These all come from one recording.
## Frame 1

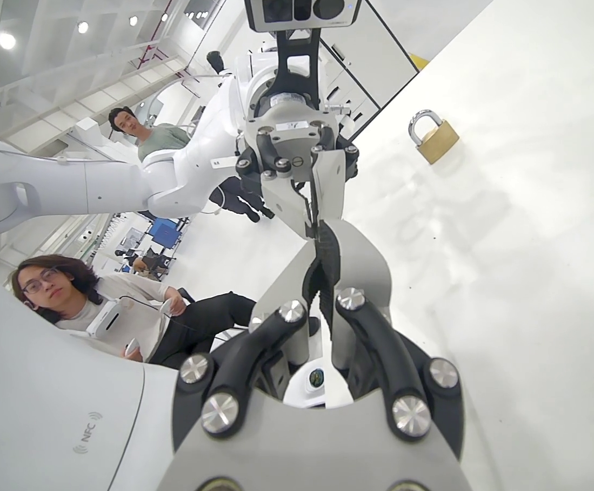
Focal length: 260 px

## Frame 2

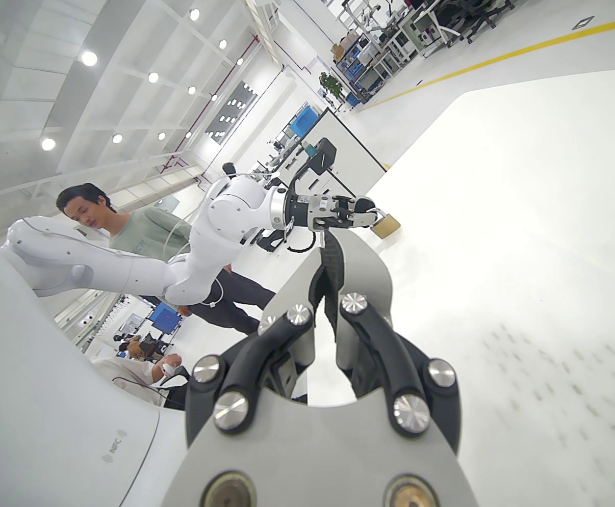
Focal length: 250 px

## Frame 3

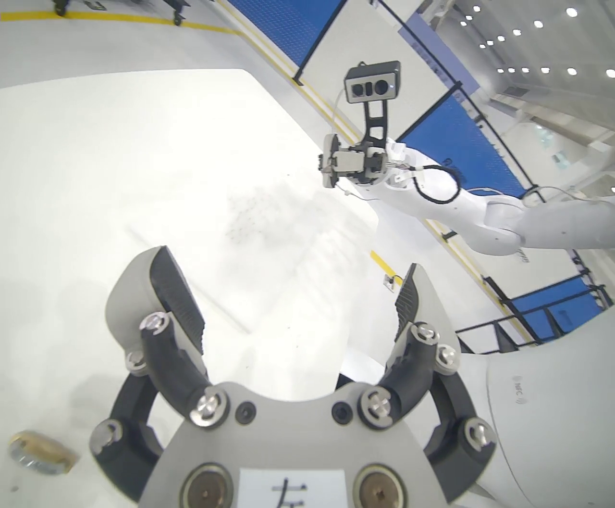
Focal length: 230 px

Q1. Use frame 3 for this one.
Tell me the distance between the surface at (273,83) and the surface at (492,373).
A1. 273.6 cm

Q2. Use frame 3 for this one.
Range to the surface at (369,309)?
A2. 158.9 cm

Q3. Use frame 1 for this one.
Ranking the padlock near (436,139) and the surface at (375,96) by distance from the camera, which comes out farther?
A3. the surface at (375,96)

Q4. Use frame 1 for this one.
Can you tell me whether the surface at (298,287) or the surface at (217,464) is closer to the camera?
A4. the surface at (217,464)

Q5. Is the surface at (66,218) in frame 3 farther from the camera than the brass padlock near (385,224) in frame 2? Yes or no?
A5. no

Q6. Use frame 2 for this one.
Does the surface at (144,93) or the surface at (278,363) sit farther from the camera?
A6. the surface at (144,93)

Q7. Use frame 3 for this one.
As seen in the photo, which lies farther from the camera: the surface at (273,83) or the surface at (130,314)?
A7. the surface at (273,83)

